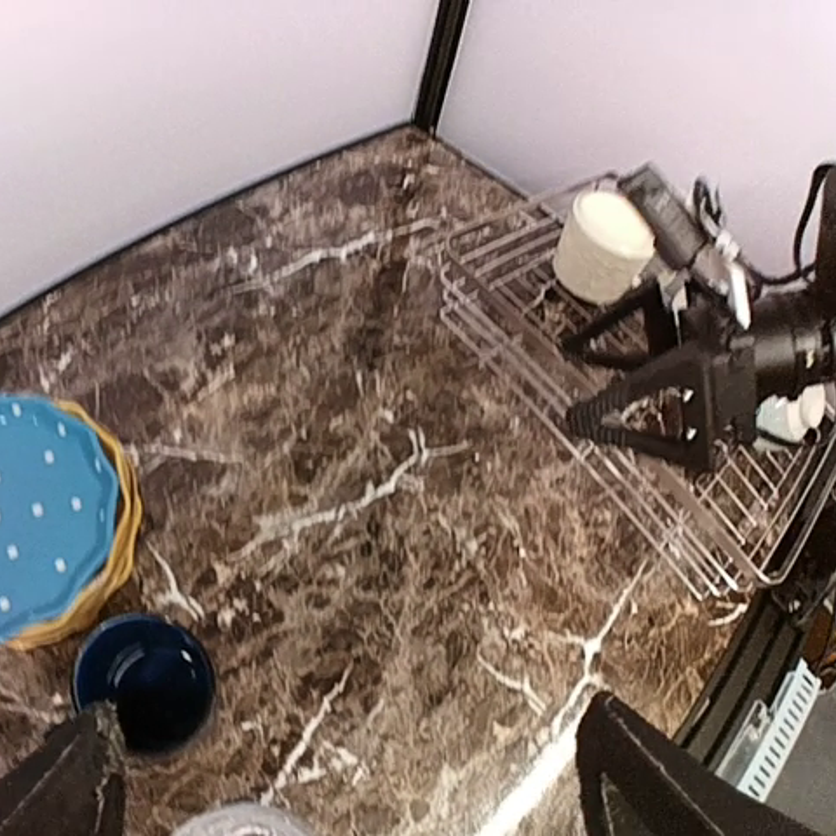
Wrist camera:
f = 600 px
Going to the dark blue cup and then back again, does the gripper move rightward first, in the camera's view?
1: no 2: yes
1
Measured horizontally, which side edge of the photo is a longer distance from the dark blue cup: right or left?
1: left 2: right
2
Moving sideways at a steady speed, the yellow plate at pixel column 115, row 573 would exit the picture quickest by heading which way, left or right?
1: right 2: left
2
